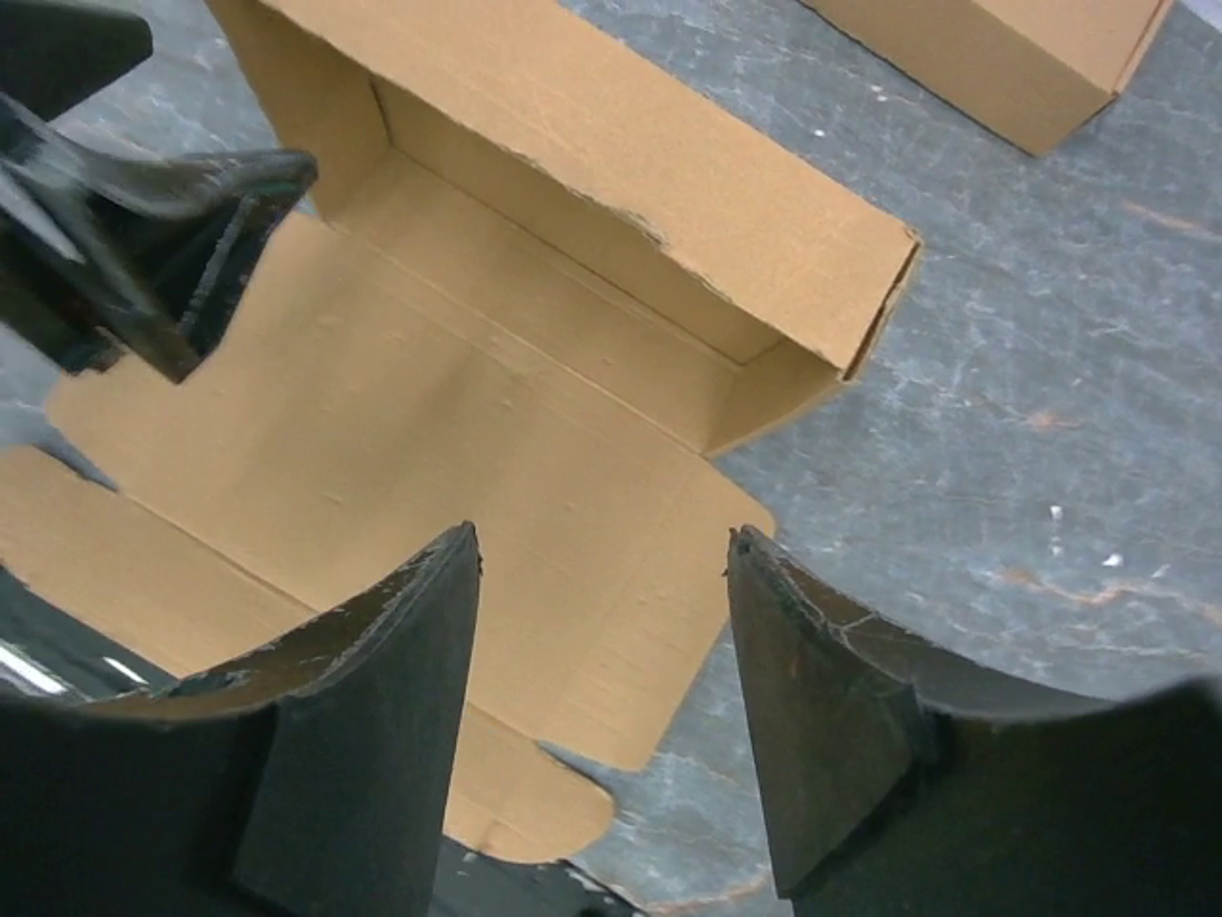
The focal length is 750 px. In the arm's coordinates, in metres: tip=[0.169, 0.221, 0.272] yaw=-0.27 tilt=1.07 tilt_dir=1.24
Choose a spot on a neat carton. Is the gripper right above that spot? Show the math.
Neat carton: at (569, 281)
Where the gripper would land: (548, 575)
Error right in the image ≈ 0.010 m
Error up in the image ≈ 0.167 m
Image right, in the arm's axes = (cos(yaw), sin(yaw)) = (cos(-0.27), sin(-0.27)) = (0.964, -0.267)
Image up, in the arm's axes = (-sin(yaw), cos(yaw)) = (0.267, 0.964)
Move = error right × image right + error up × image up = 0.010 × (0.964, -0.267) + 0.167 × (0.267, 0.964) = (0.054, 0.158) m
Goal = tip + move = (0.169, 0.221) + (0.054, 0.158) = (0.223, 0.379) m
Length of the move = √(0.054² + 0.158²) = 0.167 m
Lined up (within 0.02 m)? 0.167 ≥ 0.02, so no
